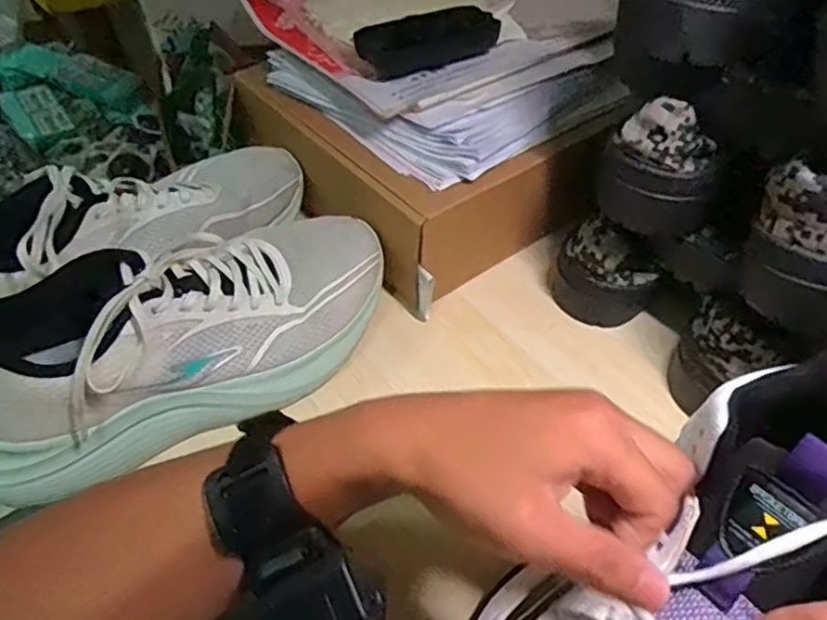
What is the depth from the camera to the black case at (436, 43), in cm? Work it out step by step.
Opposite edges: (357, 55), (501, 22)
Actual size parallel to the image plane ≈ 11.6 cm
Apparent size = √((501 - 357)² + (55 - 22)²) = 148 px
Focal length ≈ 620 px
Distance from the camera = focal length × actual size / apparent size = 620 × 11.6 / 148 = 48.6 cm
